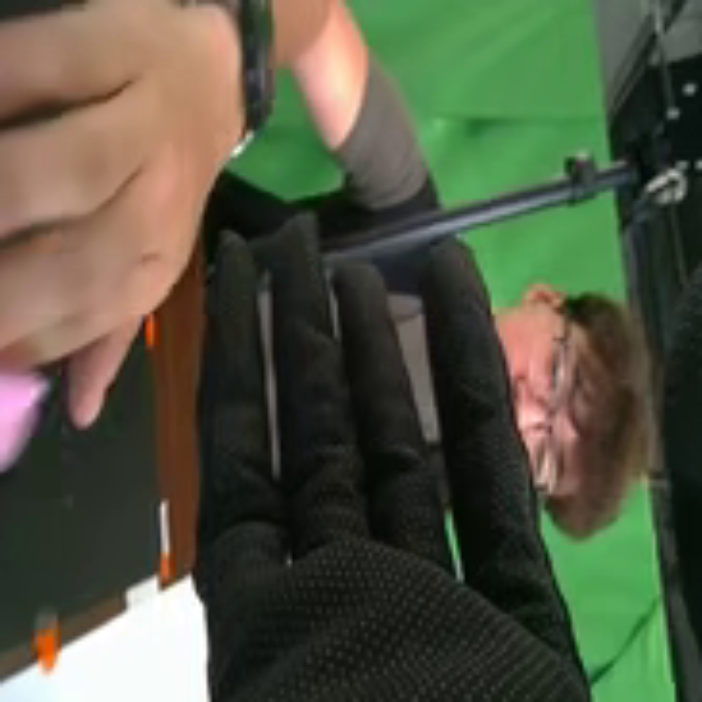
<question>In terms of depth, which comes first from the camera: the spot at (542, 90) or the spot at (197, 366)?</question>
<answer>the spot at (197, 366)</answer>
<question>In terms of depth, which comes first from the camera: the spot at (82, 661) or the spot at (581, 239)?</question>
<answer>the spot at (82, 661)</answer>
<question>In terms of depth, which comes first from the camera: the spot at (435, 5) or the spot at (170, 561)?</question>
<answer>the spot at (170, 561)</answer>
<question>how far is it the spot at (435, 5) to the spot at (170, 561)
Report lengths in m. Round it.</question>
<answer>~1.4 m</answer>
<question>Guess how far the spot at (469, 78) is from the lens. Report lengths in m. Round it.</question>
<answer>~1.5 m</answer>
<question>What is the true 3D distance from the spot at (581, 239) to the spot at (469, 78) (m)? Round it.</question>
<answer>~0.5 m</answer>
